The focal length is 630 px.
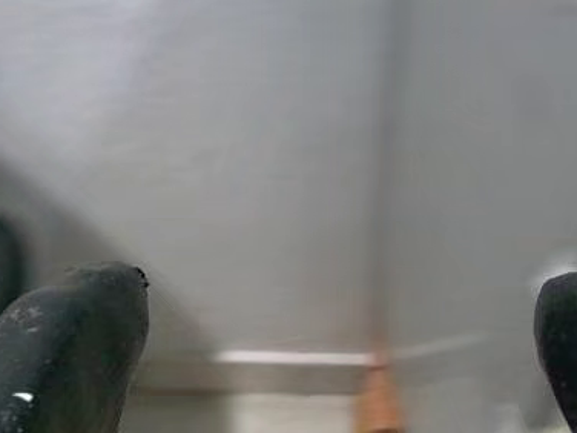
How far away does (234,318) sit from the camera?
0.905 meters

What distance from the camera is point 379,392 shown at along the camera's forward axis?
0.799m

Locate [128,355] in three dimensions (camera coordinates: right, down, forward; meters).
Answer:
(-0.024, 0.021, 0.092)

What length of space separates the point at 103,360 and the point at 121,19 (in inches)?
25.90

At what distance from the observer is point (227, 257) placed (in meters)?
0.856

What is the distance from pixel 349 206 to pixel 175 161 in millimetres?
231

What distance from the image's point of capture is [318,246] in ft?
2.768

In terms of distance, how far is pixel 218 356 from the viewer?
949mm

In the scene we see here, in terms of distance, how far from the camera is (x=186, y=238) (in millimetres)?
846

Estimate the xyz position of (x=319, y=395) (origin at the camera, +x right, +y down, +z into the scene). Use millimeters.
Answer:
(50, 287, 975)

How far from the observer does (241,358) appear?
3.091ft

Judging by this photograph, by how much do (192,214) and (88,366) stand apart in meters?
0.764

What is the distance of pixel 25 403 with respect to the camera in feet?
0.196

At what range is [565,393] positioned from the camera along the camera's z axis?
88 millimetres

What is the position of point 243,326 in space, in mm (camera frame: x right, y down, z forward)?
(-68, 164, 914)
